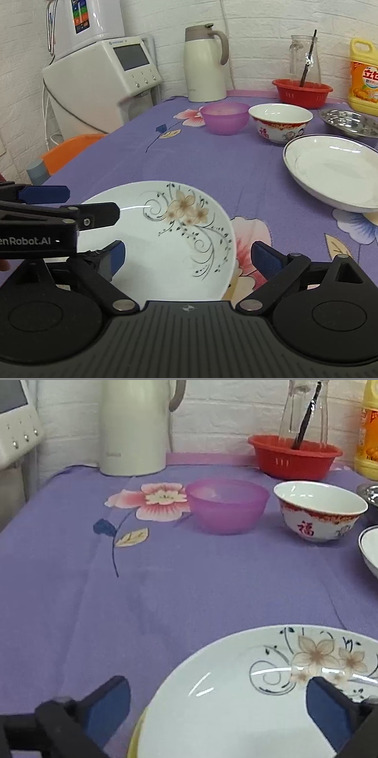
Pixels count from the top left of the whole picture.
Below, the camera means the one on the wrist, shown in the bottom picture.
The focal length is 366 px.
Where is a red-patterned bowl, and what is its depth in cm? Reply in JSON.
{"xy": [318, 514], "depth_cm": 37.3}
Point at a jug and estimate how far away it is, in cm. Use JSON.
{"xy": [301, 409], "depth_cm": 60.4}
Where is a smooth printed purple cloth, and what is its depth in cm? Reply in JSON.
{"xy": [68, 612], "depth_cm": 28.1}
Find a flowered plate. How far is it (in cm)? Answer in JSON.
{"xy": [264, 709], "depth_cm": 20.6}
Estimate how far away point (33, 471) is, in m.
0.702
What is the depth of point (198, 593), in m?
0.315
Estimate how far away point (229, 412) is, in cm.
71.6
